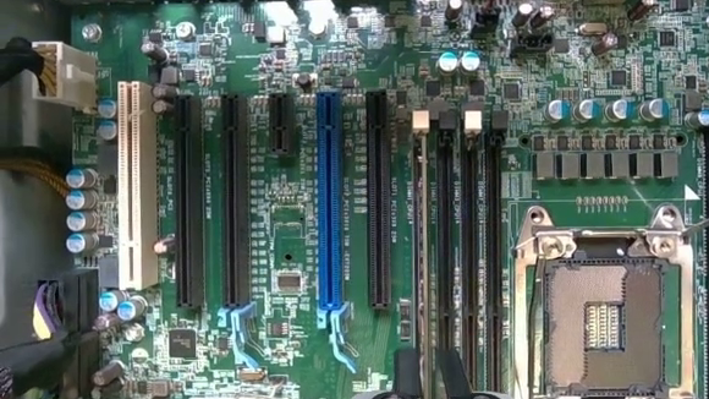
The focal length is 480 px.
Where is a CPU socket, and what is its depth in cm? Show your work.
Position in the image: (605, 320)
Opposite edges: (603, 260), (603, 394)
Apparent span = 394 - 260 = 134 px
Actual span ~ 5.7 cm
Depth = focal length * actual span / apparent span = 480 * 5.7 / 134 = 20.4 cm
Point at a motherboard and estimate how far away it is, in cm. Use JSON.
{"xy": [293, 251], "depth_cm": 21.0}
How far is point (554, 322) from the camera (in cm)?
20.5
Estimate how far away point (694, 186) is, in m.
0.205
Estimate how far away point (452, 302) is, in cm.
20.6
